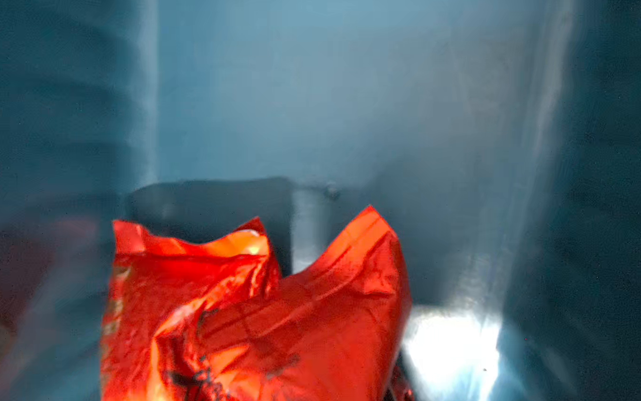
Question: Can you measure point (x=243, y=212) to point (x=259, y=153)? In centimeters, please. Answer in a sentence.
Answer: A straight line from point (x=243, y=212) to point (x=259, y=153) would be 2.1 cm long.

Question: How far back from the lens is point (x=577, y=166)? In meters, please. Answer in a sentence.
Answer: The camera sees point (x=577, y=166) at a depth of 0.082 m.

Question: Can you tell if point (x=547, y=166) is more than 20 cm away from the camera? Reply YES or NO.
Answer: NO.

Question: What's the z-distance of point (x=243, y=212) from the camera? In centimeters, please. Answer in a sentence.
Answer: The z-distance from the camera to point (x=243, y=212) is 12.2 cm.

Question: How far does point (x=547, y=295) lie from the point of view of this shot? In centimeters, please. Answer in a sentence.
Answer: The distance between the lens and point (x=547, y=295) is 9.0 cm.

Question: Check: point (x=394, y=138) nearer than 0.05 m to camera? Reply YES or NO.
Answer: NO.

